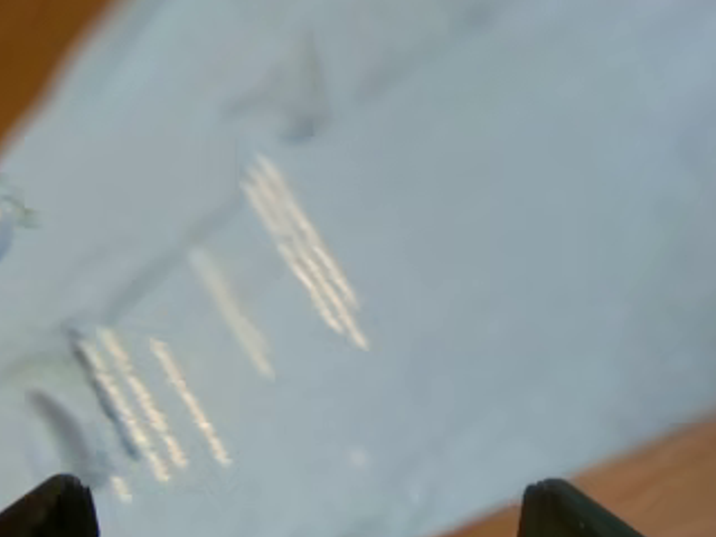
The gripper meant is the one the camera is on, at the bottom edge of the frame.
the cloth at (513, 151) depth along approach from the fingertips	0.248 meters
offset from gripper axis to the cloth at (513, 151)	right 0.094 meters, then down 0.025 meters
